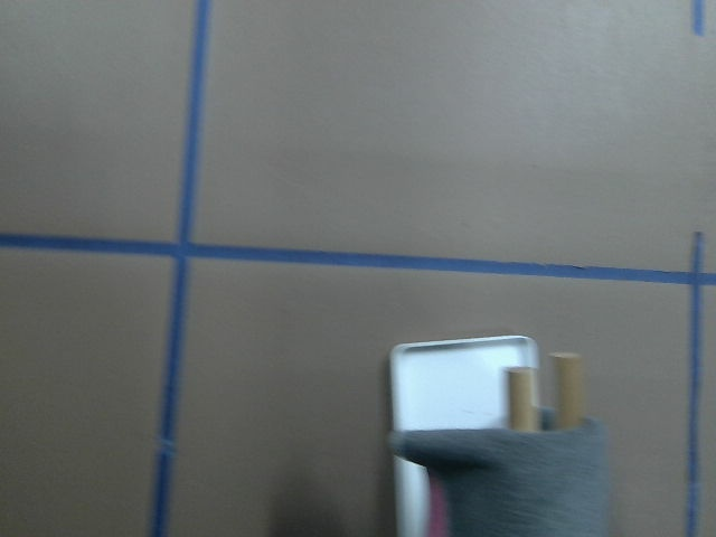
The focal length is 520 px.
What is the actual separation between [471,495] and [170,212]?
26.4 centimetres

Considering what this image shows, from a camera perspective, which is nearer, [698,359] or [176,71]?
[176,71]

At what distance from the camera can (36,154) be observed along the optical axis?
13.92 inches

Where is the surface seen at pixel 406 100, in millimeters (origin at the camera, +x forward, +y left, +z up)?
(393, -36, 129)

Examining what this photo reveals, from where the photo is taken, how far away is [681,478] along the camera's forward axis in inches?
15.91

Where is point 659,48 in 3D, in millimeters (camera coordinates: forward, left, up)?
(425, -247, 183)

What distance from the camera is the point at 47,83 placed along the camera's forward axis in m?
0.358

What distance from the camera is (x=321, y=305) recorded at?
37.4 centimetres

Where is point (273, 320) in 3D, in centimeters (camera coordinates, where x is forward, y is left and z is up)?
(36.9, 6.0, -3.5)

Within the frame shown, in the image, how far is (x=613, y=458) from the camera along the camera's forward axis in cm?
39.8

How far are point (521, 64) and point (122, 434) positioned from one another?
1.311 ft

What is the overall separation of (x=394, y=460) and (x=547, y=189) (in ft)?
0.771

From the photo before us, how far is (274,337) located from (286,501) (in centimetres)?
11.4

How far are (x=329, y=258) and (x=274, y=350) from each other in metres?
0.076

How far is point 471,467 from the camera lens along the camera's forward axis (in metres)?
0.250

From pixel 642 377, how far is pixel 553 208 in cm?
14.9

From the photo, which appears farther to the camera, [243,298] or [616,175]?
[616,175]

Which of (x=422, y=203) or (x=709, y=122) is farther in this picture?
(x=709, y=122)

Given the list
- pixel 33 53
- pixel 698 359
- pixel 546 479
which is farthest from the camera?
pixel 698 359

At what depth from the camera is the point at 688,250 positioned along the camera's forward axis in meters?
0.417

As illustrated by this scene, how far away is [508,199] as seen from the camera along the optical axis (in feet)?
1.309

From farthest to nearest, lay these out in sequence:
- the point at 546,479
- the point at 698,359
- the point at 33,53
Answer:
the point at 698,359 > the point at 33,53 > the point at 546,479

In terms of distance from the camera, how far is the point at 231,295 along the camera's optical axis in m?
0.366
